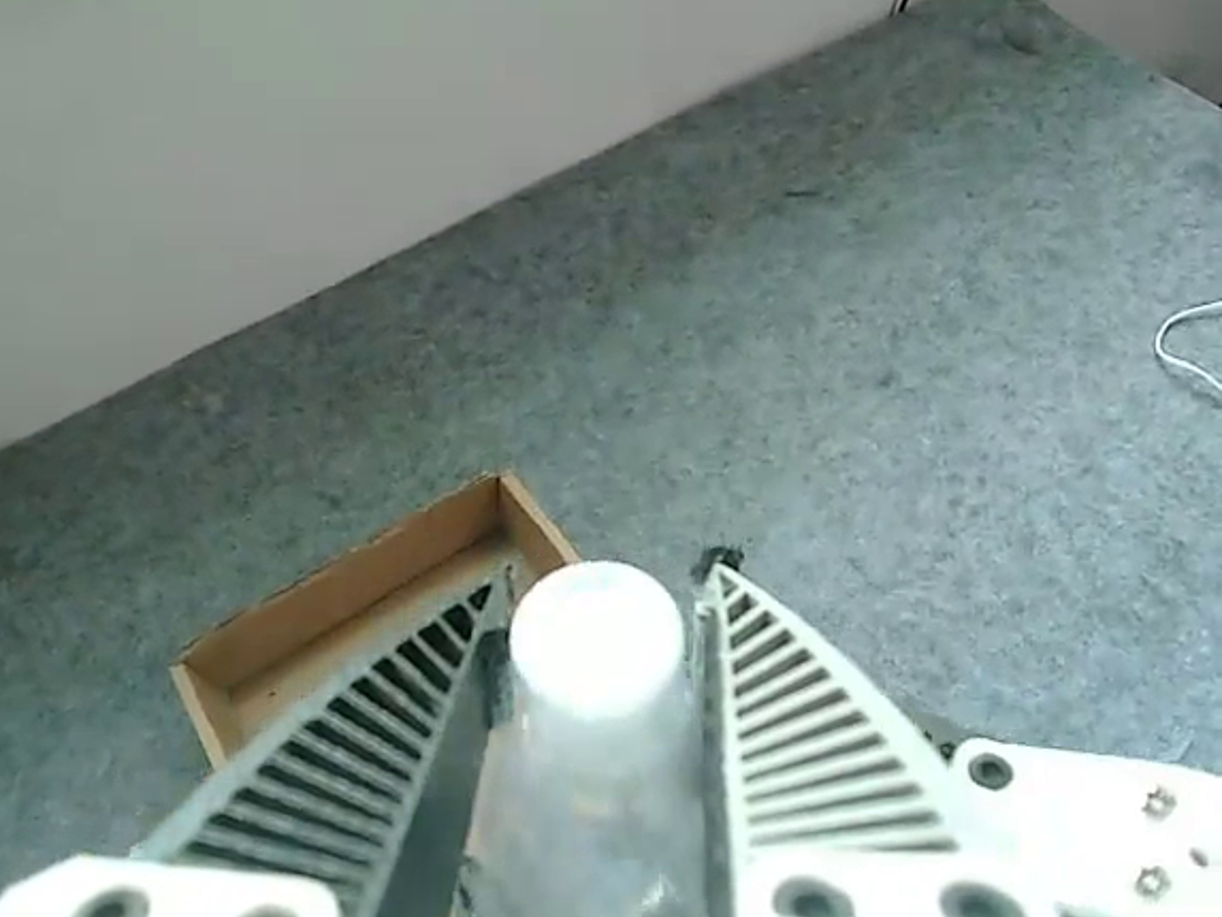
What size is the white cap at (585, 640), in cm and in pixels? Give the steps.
True size ≈ 2.2 cm
Edges: (510, 640), (683, 640)
Size in the image = 683 - 510 = 173 px
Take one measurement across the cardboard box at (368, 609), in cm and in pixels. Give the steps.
True size ≈ 15.5 cm
Edges: (188, 713), (541, 510)
Size in the image = sqrt((541 - 188)^2 + (713 - 510)^2) = 407 px
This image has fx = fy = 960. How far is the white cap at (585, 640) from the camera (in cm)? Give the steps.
Distance = focal length * true size / size in the image = 960 * 2.2 / 173 = 12.2 cm
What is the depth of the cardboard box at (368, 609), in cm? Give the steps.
Distance = focal length * true size / size in the image = 960 * 15.5 / 407 = 36.6 cm
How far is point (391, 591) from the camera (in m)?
0.424
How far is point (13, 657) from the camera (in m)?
0.419
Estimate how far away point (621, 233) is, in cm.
54.1
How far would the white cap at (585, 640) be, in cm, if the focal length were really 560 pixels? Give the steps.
Distance = focal length * true size / size in the image = 560 * 2.2 / 173 = 7.1 cm
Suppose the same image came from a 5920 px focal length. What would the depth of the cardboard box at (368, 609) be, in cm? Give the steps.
Distance = focal length * true size / size in the image = 5920 * 15.5 / 407 = 225.5 cm
